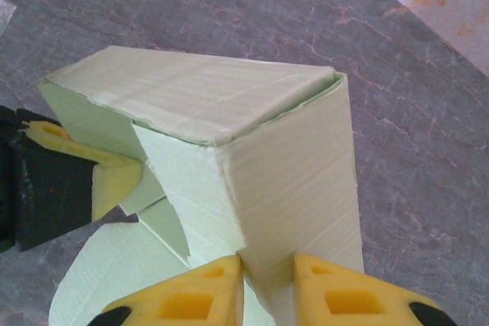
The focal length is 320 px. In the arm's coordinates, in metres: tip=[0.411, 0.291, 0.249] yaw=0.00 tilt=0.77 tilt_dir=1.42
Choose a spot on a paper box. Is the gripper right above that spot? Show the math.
Paper box: at (242, 142)
Going straight down, the gripper lands at: (267, 268)
Error right in the picture ≈ -0.010 m
Error up in the picture ≈ 0.028 m
Picture right, in the arm's axes = (cos(yaw), sin(yaw)) = (cos(0.00), sin(0.00)) = (1.000, 0.000)
Picture up, in the arm's axes = (-sin(yaw), cos(yaw)) = (0.000, 1.000)
Move = error right · picture right + error up · picture up = -0.010 · (1.000, 0.000) + 0.028 · (0.000, 1.000) = (-0.010, 0.028) m
New position = tip + move = (0.411, 0.291) + (-0.010, 0.028) = (0.401, 0.319) m
Distance to move = √((-0.010)² + 0.028²) = 0.030 m
Lined up (within 0.02 m)? 0.030 ≥ 0.02, so no
